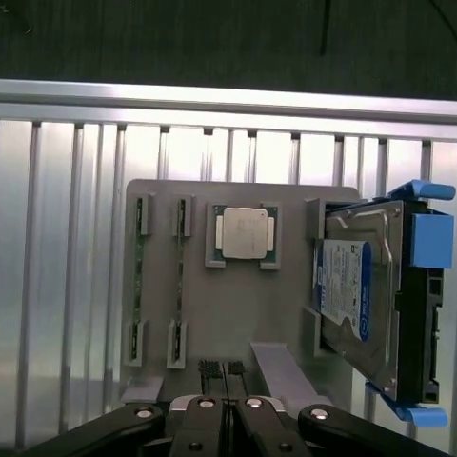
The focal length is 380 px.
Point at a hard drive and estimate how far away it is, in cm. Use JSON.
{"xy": [357, 296], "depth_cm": 23.1}
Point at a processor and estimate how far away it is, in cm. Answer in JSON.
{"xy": [243, 232], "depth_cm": 31.9}
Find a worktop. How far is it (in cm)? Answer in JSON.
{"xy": [24, 238], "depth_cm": 34.3}
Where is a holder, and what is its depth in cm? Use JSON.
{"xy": [214, 314], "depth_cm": 33.2}
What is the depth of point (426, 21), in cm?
119.9
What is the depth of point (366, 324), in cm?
21.7
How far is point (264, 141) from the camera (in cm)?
34.1
